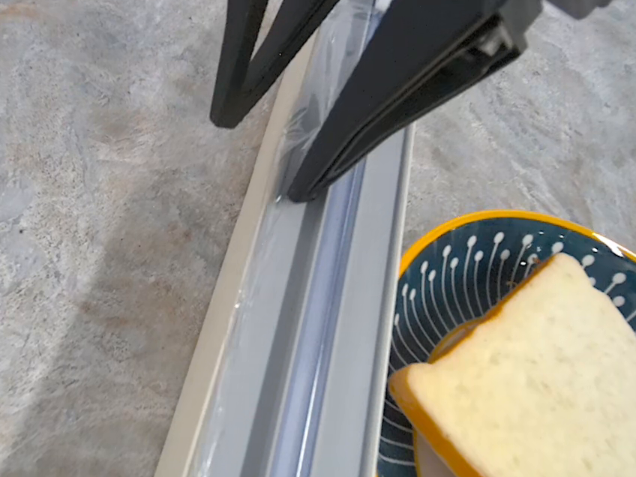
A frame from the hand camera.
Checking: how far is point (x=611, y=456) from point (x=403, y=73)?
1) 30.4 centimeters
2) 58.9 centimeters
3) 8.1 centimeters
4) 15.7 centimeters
4
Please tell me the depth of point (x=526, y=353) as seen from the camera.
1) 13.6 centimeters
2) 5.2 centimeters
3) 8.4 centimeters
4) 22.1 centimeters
4
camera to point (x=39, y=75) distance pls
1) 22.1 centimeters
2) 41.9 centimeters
1
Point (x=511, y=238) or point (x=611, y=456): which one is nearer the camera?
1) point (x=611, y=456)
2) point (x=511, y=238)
1
